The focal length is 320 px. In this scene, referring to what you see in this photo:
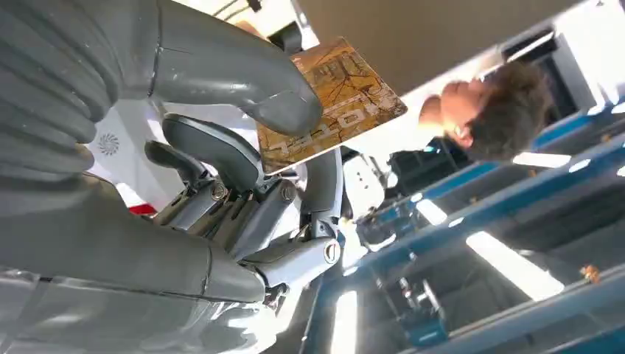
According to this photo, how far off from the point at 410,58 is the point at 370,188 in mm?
1737

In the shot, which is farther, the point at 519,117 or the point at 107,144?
the point at 107,144

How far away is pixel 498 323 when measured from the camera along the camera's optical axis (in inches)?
79.09

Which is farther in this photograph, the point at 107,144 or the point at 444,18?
the point at 107,144

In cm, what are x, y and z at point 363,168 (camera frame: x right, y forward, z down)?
(31.7, 199.4, -6.7)

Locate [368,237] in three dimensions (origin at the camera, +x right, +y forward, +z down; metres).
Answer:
(0.363, 2.096, 0.379)

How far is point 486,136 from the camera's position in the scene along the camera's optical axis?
30.40 inches

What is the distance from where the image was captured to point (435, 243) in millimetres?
3703

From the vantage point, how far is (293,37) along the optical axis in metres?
0.730

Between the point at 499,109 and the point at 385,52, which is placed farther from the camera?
the point at 499,109

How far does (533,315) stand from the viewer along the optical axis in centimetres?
195.6

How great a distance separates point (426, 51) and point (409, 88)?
3.8 centimetres

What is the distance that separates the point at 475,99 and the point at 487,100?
0.101 ft

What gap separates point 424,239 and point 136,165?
3.183 meters

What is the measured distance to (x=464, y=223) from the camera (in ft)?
11.916

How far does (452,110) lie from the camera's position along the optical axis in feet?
2.738

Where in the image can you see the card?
(332, 92)

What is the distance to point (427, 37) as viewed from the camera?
28.7 cm
